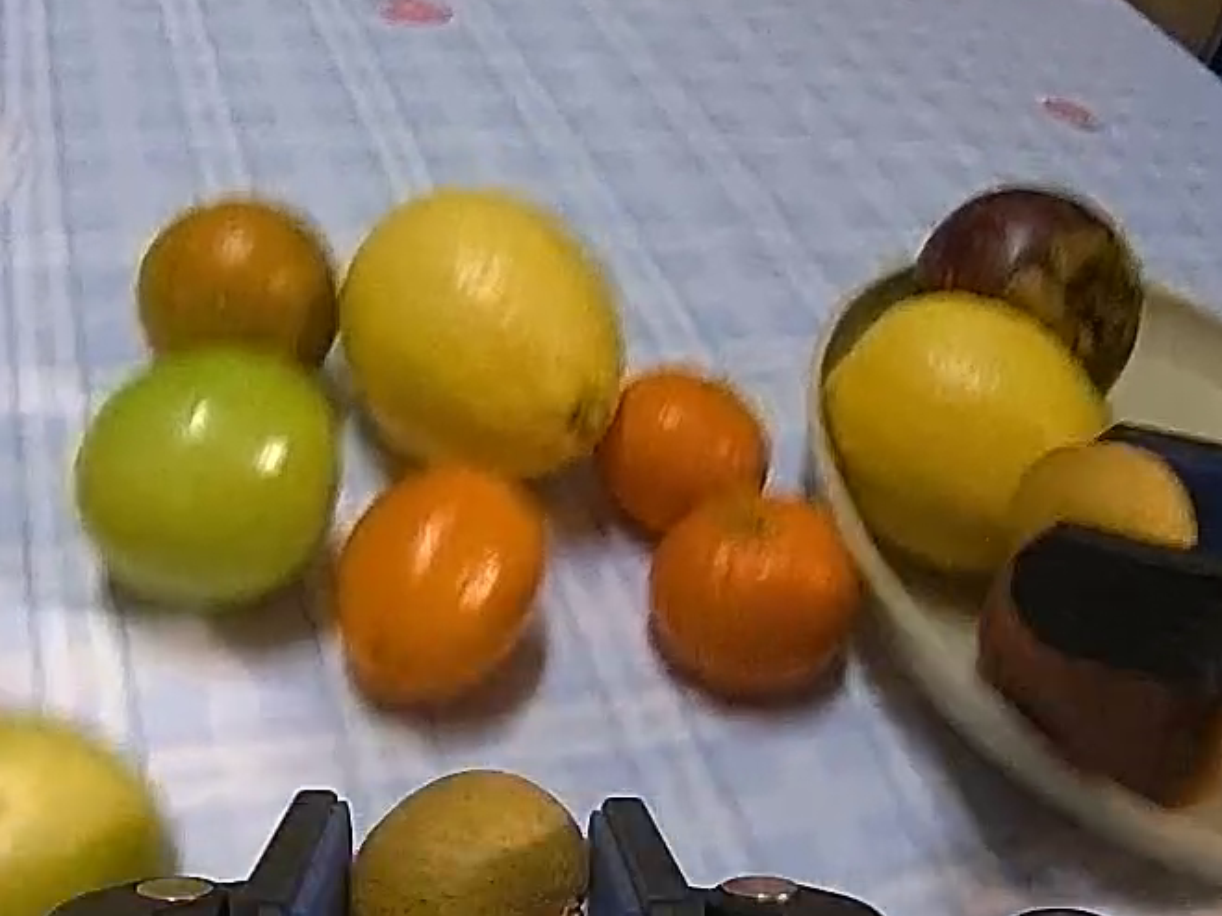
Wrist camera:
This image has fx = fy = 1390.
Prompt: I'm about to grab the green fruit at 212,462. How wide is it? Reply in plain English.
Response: I'd say 4.4 cm.

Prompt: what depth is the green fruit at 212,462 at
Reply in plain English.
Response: About 22.0 cm from the camera.

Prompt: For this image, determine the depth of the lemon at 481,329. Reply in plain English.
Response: Close to 24.8 cm.

